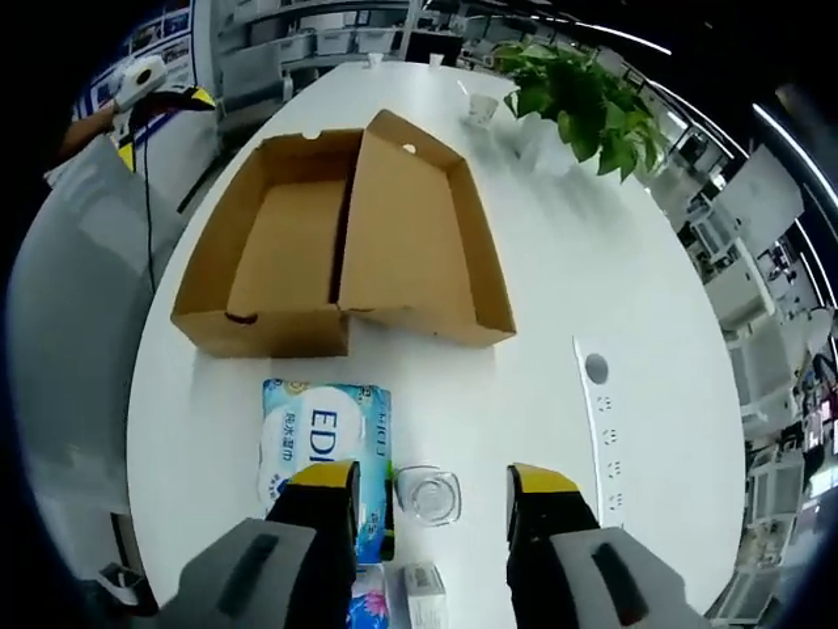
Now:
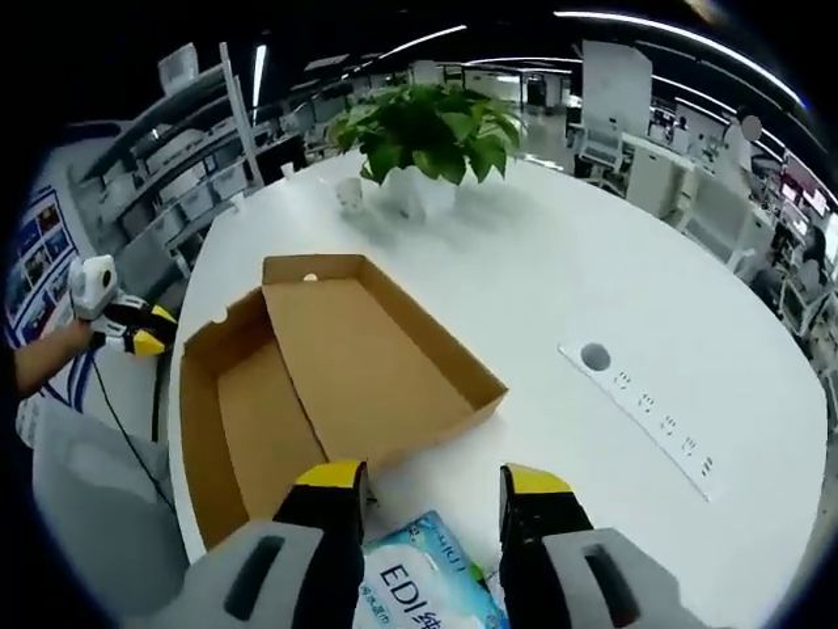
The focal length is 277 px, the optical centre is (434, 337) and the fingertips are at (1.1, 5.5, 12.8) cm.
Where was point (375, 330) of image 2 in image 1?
[439, 219]
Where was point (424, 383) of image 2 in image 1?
[453, 283]
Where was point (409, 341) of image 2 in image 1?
[460, 247]
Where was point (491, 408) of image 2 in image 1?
[492, 338]
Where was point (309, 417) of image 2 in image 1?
[342, 260]
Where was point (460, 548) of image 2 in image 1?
[389, 438]
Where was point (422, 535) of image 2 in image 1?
[370, 400]
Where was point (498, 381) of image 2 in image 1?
[514, 320]
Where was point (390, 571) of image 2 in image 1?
[323, 414]
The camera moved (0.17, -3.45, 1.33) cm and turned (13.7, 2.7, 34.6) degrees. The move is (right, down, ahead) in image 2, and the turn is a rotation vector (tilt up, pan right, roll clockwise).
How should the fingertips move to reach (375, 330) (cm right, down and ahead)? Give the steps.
Same point in image 1: (439, 219)
Lens distortion: too large to triangulate
Depth by eye ≈ 32.0 cm
Right of the camera = (x − centre x) × depth / focal length = (375 − 434) × 32.0 / 277 = -6.8 cm
Down from the camera = (y − centre y) × depth / focal length = (330 − 337) × 32.0 / 277 = -0.8 cm
From the fingertips = (right, down, depth) − fingertips = (-6.8, -0.8, 32.0) − (1.1, 5.5, 12.8) = (-7.9, -6.3, 19.2) cm
Between the fingers? no
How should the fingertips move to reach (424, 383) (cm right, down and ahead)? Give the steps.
Same point in image 1: (453, 283)
Lens distortion: small
Corrected for the turn = (453, 283) rotated by (-13.7, -2.7, -34.6) degrees = (426, 349)
Disparity in y = 349 − 383 = -34 px
Pixels from centre = 349 − 337 = 12 px
Depth = (focal length × move down − pixels from centre × move ahead) / disparity = (277 × (-3.45) − 12 × 1.33) / (-34) = (-955.65 − 15.96) / (-34) = -971.61 / (-34) = 28.6 cm
Right of the camera = (x − centre x) × depth / focal length = (424 − 434) × 28.6 / 277 = -1.0 cm
Down from the camera = (y − centre y) × depth / focal length = (383 − 337) × 28.6 / 277 = 4.7 cm
From the fingertips = (right, down, depth) − fingertips = (-1.0, 4.7, 28.6) − (1.1, 5.5, 12.8) = (-2.1, -0.8, 15.8) cm
Between the fingers? no
